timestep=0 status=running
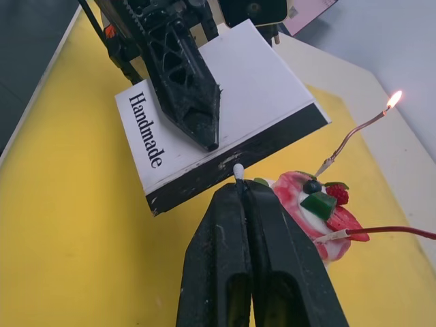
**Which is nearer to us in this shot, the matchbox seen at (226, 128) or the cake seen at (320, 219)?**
The matchbox.

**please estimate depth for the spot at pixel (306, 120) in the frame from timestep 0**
10.9 centimetres.

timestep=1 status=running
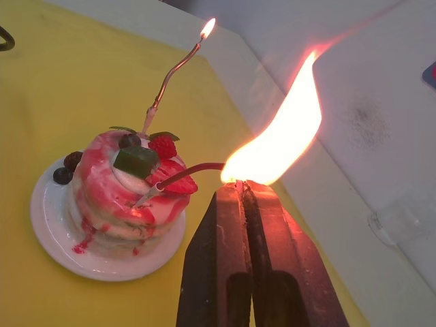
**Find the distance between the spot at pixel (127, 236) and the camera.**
17.4 centimetres.

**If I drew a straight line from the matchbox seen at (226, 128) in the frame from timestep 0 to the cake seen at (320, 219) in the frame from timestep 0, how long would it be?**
13.1 centimetres.

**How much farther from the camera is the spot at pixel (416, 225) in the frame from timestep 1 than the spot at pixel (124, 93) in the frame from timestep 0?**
32.4 centimetres.

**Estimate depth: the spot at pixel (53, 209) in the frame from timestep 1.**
19.0 centimetres.

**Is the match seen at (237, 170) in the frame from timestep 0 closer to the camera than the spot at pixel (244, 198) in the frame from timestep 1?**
Nope.

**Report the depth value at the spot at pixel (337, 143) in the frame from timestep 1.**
61.0 centimetres.

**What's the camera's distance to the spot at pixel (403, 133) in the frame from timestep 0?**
62.9 centimetres.

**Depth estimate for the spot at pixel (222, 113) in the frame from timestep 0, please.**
11.8 centimetres.

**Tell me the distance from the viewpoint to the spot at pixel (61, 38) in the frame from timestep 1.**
33.5 centimetres.

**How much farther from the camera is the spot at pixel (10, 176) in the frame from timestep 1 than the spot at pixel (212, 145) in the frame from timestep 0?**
8.9 centimetres.

